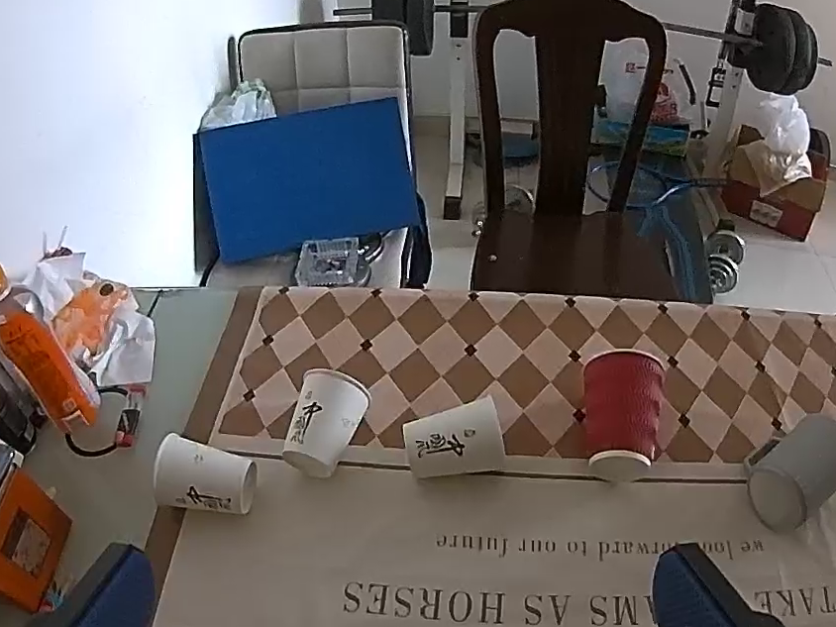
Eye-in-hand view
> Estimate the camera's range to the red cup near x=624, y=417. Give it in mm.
540 mm
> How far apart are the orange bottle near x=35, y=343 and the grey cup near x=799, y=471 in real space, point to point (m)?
0.75 m
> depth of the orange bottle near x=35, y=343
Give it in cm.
54 cm
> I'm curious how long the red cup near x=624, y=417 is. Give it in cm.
13 cm
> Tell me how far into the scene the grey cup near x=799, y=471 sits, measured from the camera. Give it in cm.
47 cm
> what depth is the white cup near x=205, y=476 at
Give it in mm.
537 mm
